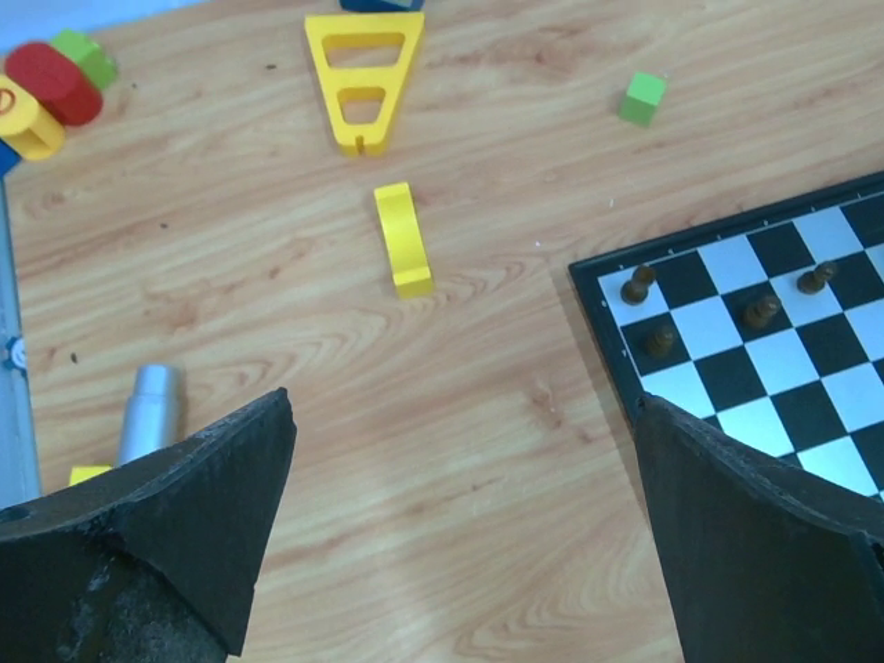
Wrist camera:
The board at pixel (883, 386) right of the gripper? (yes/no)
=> yes
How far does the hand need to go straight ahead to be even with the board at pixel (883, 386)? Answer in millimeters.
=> 128
